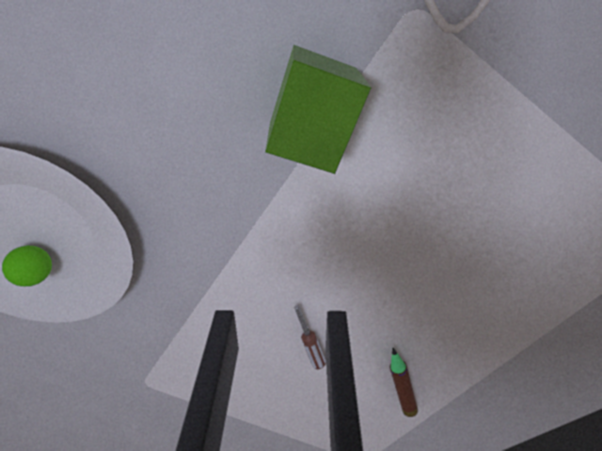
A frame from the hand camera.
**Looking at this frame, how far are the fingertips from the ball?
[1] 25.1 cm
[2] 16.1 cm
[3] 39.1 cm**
1

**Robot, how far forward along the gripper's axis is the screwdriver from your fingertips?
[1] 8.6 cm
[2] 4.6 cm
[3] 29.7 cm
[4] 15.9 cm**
4

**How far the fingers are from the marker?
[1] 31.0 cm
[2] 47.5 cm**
1

